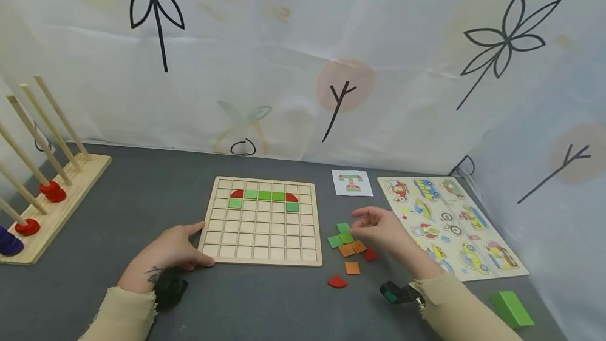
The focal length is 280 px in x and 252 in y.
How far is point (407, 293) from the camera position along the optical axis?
421mm

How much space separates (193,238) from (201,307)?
13.5cm

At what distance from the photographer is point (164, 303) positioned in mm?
405

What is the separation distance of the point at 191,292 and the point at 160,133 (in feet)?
1.328

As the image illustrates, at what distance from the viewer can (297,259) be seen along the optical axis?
0.507 metres

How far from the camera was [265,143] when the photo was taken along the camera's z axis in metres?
0.695

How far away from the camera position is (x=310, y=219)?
1.908 ft

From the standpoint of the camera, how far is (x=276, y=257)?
503 millimetres

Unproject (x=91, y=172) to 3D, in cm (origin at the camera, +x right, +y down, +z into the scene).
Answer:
(-44.1, 0.6, 57.9)

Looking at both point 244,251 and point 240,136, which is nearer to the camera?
point 244,251

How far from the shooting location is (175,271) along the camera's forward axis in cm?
44.0

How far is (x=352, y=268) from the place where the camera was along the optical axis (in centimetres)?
51.2

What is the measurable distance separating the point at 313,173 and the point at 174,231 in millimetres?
361

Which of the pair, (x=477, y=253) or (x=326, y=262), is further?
(x=477, y=253)

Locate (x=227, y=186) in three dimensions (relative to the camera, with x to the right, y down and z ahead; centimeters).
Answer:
(-16.6, 3.9, 61.4)

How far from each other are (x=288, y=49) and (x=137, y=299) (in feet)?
1.607

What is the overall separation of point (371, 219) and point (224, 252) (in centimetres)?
27.2

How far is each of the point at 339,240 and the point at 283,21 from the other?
446mm

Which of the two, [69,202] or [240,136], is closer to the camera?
[69,202]

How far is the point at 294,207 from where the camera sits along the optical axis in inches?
23.65

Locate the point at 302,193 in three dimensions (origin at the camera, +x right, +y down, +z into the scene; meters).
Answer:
(-0.002, 0.057, 0.633)
